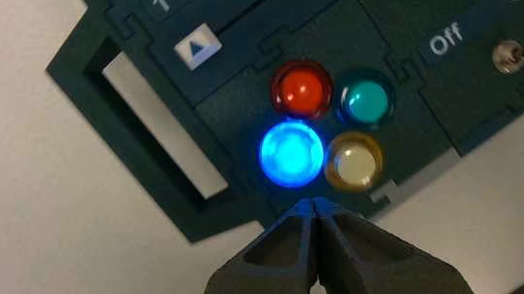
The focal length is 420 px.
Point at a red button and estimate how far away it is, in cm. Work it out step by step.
Position in the image: (302, 91)
Endpoints: (271, 84), (332, 93)
Size in the image = √((332 − 271)² + (93 − 84)²) = 62 px
True size ≈ 3.1 cm
Depth = focal length × true size / size in the image = 420 × 3.1 / 62 = 21.0 cm
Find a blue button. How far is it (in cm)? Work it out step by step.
Position in the image: (291, 154)
Endpoints: (272, 126), (310, 183)
Size in the image = √((310 − 272)² + (183 − 126)²) = 69 px
True size ≈ 3.5 cm
Depth = focal length × true size / size in the image = 420 × 3.5 / 69 = 21.3 cm
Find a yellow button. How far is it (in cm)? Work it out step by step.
Position in the image: (354, 161)
Endpoints: (354, 131), (354, 192)
Size in the image = 192 − 131 = 61 px
True size ≈ 3.2 cm
Depth = focal length × true size / size in the image = 420 × 3.2 / 61 = 22.0 cm
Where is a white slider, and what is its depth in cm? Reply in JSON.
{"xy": [199, 47], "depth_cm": 19.5}
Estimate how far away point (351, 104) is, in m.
0.211
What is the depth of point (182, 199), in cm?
22.2
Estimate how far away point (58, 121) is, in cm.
29.5
